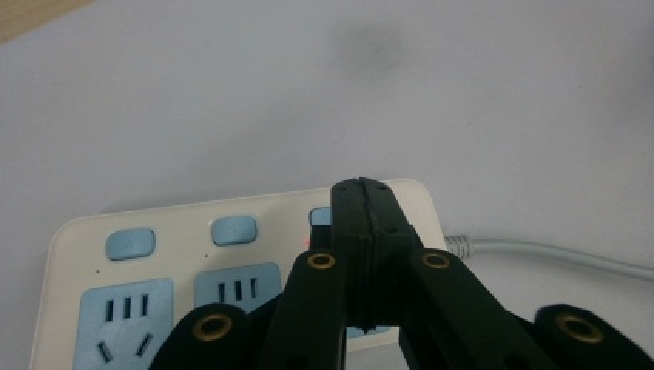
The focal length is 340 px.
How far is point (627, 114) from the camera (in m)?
0.231
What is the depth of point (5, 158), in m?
0.180
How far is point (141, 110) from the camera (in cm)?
19.9
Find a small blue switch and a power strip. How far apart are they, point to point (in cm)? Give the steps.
Small blue switch: at (130, 242), depth ~ 13.7 cm
Power strip: at (144, 264), depth ~ 13.5 cm
Gap across the image ~ 1.1 cm
Depth gap = 13.7 - 13.5 = 0.2 cm
Total distance = sqrt(gap across the image**2 + depth gap**2) = sqrt(1.1**2 + 0.2**2) = 1.1 cm
